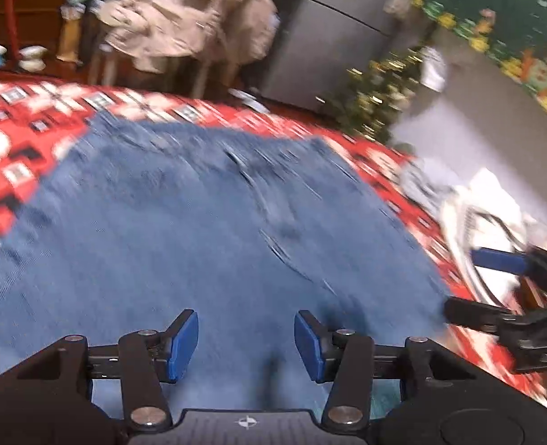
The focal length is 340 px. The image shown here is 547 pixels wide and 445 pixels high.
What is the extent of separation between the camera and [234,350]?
0.721ft

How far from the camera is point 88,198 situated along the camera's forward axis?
25.0cm

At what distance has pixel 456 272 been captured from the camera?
0.42 meters

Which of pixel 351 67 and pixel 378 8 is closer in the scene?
pixel 378 8

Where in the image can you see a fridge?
(339,16)

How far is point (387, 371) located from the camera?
0.09m

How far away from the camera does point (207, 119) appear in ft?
1.41

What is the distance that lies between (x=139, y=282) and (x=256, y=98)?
1.56m

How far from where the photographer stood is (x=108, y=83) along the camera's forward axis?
33.98 inches

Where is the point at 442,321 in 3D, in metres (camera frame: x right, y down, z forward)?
(0.193, 0.108, 0.331)

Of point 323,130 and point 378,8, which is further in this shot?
point 378,8

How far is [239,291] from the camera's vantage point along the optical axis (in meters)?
0.25

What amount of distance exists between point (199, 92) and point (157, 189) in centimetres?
87.6

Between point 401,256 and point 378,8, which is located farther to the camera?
point 378,8

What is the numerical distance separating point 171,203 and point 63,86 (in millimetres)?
264

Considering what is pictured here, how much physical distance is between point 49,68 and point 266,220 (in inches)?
60.22

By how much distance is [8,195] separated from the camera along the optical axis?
22.5 centimetres

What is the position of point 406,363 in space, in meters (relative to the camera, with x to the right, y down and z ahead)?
(0.038, 0.038, 0.081)
